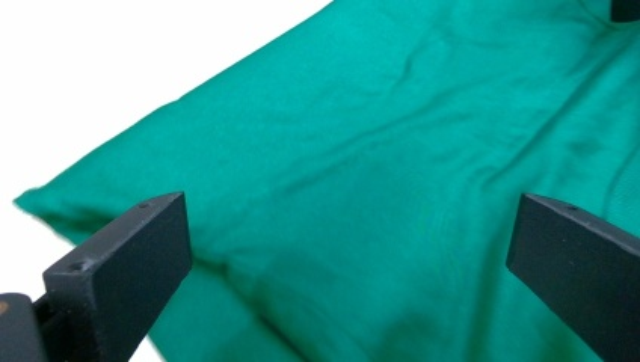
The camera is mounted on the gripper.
Operator: What's the z-distance of the green cloth seen at (393, 172) from the camera, in m? No need to be exact. Just the number.
Robot: 0.16
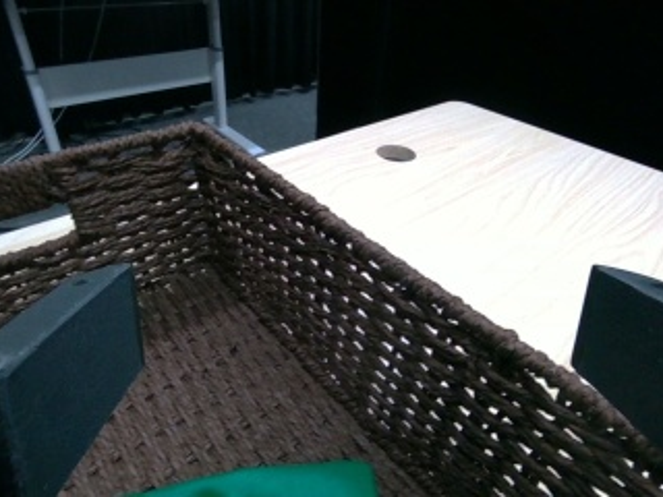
Operator: What's the z-distance of the spot at (504, 247) from the camera, in m? No need to be exact. Just the number.
Robot: 0.42
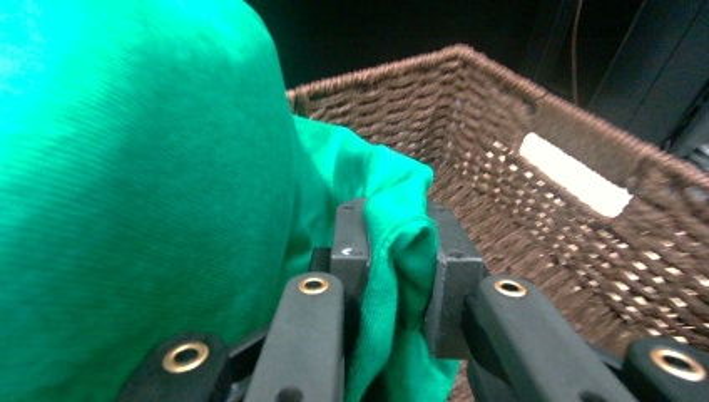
Operator: What's the z-distance of the spot at (479, 247) from the camera, in m? No need to be exact. Just the number.
Robot: 0.30
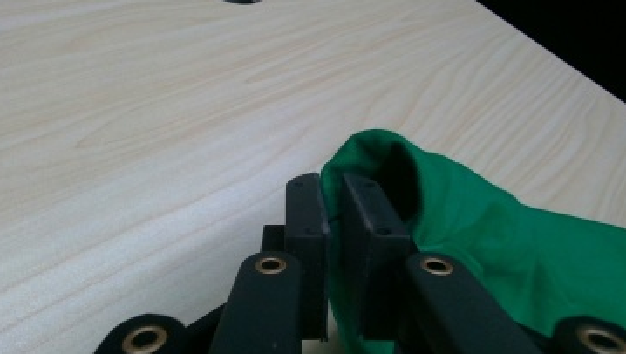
Operator: What's the z-distance of the green shirt seen at (485, 232) from the camera, in m? No need to be exact. Just the number.
Robot: 0.20
